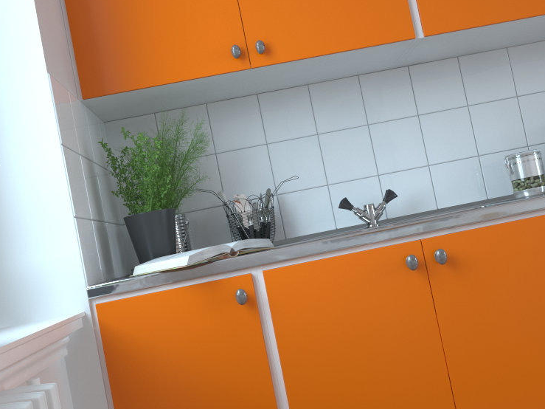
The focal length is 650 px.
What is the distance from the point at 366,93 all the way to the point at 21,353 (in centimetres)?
159

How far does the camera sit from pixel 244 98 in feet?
7.72

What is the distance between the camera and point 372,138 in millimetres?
2365

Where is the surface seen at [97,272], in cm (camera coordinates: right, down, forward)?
(-47, 18, 176)

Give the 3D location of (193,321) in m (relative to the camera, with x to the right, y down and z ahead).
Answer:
(-0.20, 0.29, 1.63)

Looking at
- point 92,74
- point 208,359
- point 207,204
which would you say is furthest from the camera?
point 207,204

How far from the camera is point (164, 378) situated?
1.62 m

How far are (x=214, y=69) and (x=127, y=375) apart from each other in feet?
3.06

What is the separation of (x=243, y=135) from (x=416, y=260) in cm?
93

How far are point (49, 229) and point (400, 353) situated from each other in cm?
94

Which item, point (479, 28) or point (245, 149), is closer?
point (479, 28)

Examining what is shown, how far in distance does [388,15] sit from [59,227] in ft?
3.83

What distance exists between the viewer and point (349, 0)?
202 centimetres

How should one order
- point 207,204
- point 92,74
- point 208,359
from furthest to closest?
point 207,204
point 92,74
point 208,359

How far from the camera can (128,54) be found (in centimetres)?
198

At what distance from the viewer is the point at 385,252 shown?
65.6 inches

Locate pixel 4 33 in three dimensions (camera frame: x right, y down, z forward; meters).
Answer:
(-0.68, -0.43, 1.65)

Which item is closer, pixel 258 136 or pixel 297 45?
pixel 297 45

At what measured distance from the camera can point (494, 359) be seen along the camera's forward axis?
166 centimetres

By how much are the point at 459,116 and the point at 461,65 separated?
19 cm

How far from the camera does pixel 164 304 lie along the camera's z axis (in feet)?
5.35

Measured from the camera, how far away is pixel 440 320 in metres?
1.66

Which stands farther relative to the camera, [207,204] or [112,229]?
[207,204]
